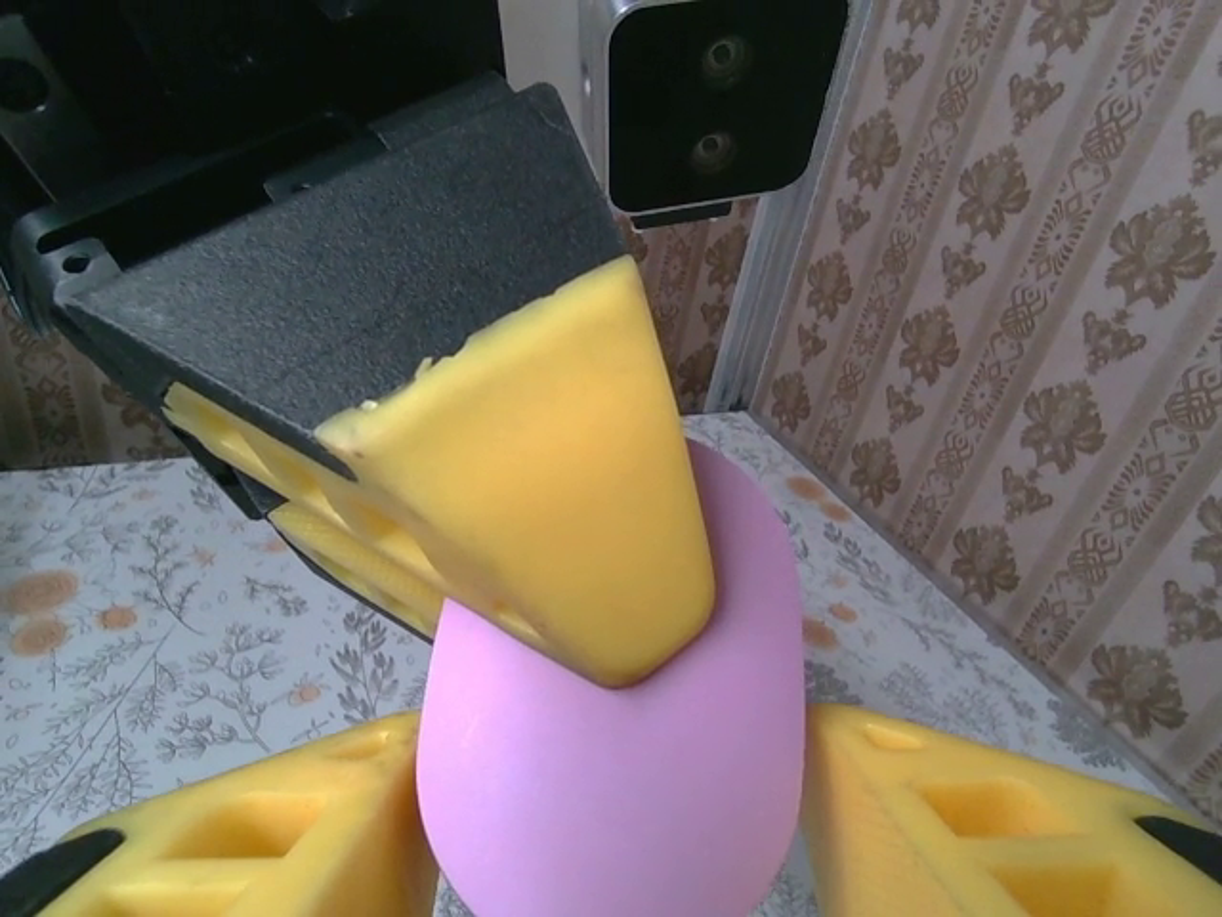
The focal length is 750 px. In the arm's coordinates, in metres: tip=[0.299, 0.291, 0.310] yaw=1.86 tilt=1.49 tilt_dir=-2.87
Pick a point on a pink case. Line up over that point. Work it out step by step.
Pink case: pixel (579, 797)
Going straight down, the gripper lands at: (626, 742)
Gap right in the picture ≈ -0.007 m
Gap up in the picture ≈ -0.018 m
Picture right, in the arm's axes = (cos(yaw), sin(yaw)) = (cos(1.86), sin(1.86)) = (-0.285, 0.958)
Picture up, in the arm's axes = (-sin(yaw), cos(yaw)) = (-0.958, -0.285)
Move = gap right × picture right + gap up × picture up = -0.007 × (-0.285, 0.958) + (-0.018) × (-0.958, -0.285) = (0.019, -0.002) m
Goal = tip + move = (0.299, 0.291) + (0.019, -0.002) = (0.318, 0.289) m
Length of the move = √(0.019² + (-0.002)²) = 0.019 m
Lined up before moving (within 0.02 m)? 0.019 < 0.02, so yes
